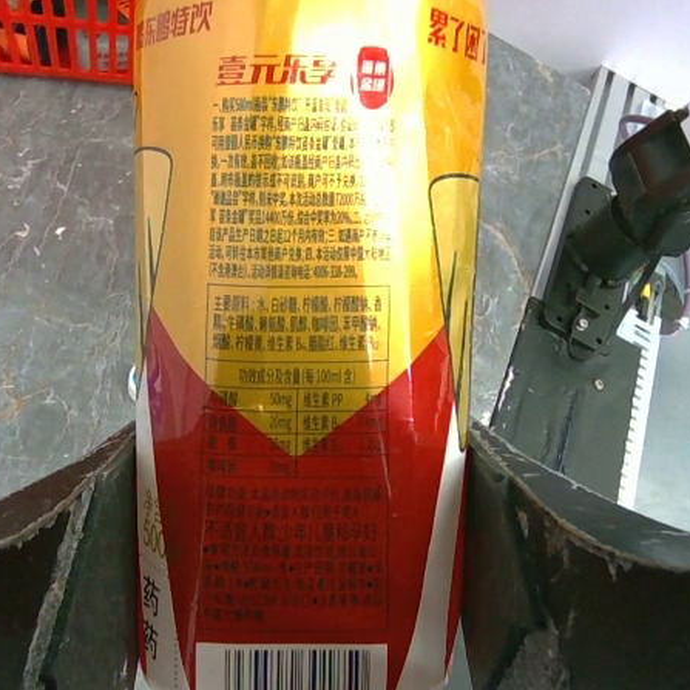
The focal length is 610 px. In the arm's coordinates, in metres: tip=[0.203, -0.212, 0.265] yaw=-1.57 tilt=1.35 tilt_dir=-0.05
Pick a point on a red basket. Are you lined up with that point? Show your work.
Red basket: at (17, 23)
Where the gripper would land, going straight down: (305, 425)
Offset right in the image: about -0.178 m
Offset up in the image: about 0.365 m
Image right, in the arm's axes = (cos(yaw), sin(yaw)) = (cos(-1.57), sin(-1.57)) = (0.001, -1.000)
Image up, in the arm's axes = (-sin(yaw), cos(yaw)) = (1.000, 0.001)
Move = offset right * image right + offset up * image up = -0.178 * (0.001, -1.000) + 0.365 * (1.000, 0.001) = (0.365, 0.178) m
New position = tip + move = (0.203, -0.212) + (0.365, 0.178) = (0.568, -0.034) m
Length of the move = sqrt(0.365^2 + 0.178^2) = 0.406 m
Lined up (within 0.02 m)? 0.406 >= 0.02, so no
